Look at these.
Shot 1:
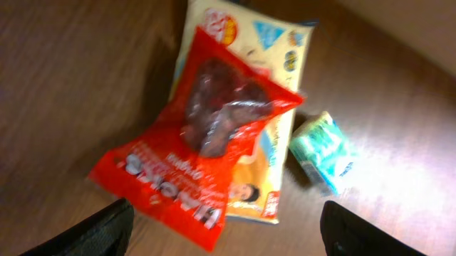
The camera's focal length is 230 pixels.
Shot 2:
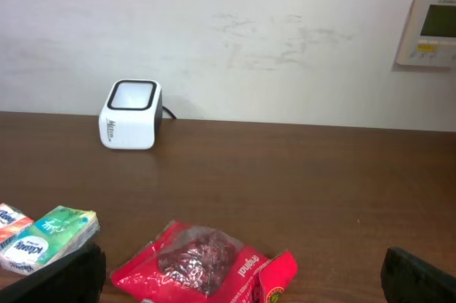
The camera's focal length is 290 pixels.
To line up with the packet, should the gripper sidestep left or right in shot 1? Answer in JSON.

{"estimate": "right"}

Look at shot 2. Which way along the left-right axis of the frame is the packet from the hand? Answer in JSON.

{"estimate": "left"}

